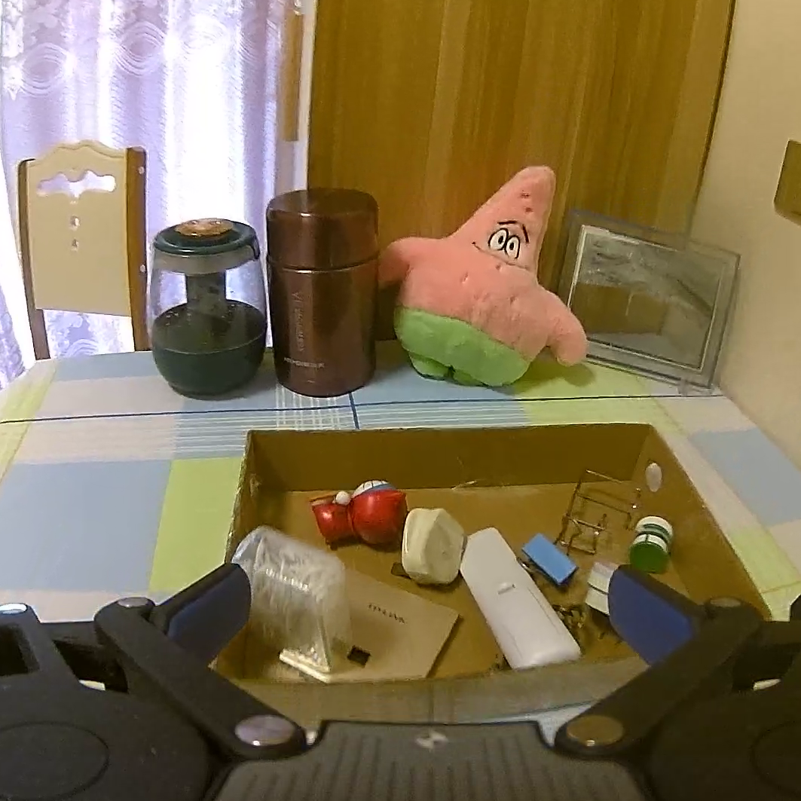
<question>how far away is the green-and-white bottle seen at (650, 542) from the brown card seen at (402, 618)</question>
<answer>19.1cm</answer>
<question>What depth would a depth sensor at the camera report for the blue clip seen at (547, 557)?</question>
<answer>38.3cm</answer>
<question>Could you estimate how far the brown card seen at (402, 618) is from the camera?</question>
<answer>35.0cm</answer>
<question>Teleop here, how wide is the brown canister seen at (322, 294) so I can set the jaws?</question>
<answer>10.5cm</answer>
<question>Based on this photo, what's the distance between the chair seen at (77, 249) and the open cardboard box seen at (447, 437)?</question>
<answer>103.9cm</answer>
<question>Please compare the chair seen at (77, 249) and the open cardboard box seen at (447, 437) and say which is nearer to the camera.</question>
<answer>the open cardboard box</answer>
